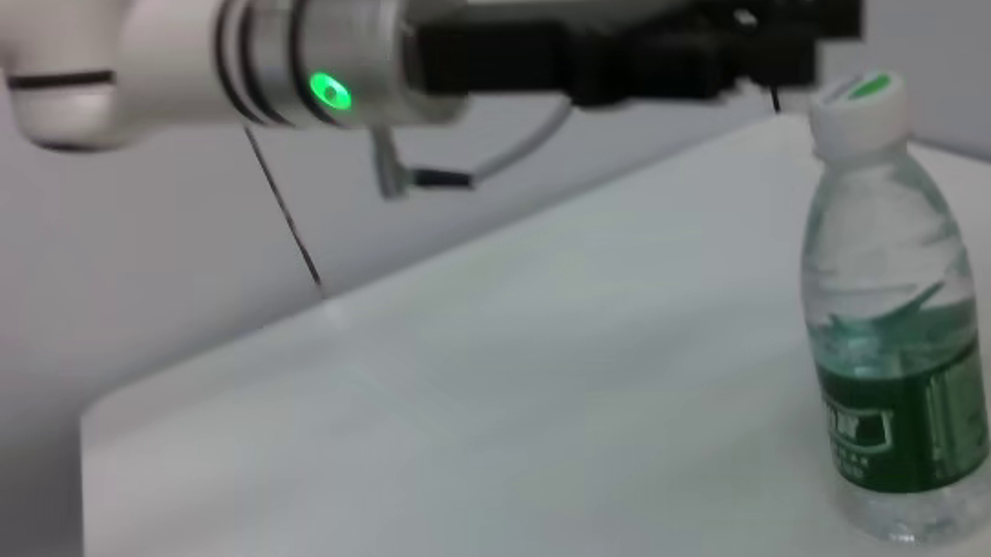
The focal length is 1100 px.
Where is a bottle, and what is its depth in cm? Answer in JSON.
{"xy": [896, 327], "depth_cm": 38.9}
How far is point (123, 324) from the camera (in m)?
0.808
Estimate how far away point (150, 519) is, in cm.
62.8
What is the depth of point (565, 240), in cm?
81.9
